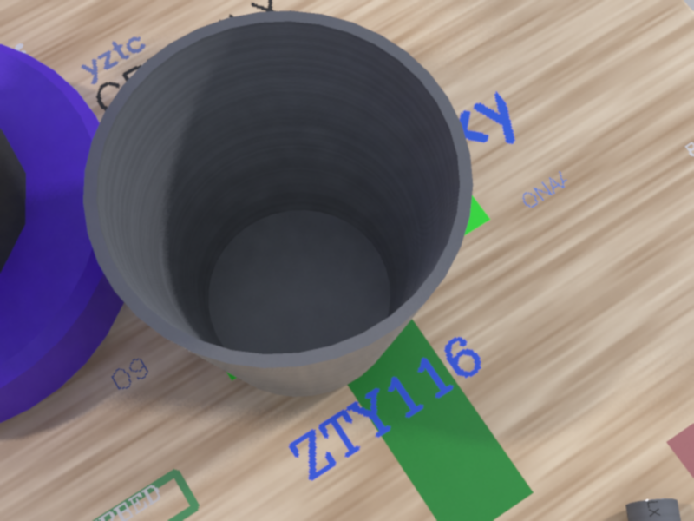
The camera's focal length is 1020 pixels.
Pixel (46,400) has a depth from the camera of 31 centimeters.
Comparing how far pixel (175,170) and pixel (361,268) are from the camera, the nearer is pixel (175,170).
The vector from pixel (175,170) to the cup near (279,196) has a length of 5 centimeters.
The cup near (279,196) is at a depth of 31 centimeters.
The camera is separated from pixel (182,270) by 29 centimeters.
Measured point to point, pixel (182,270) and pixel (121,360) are 4 centimeters apart.
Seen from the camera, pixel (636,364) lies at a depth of 31 centimeters.
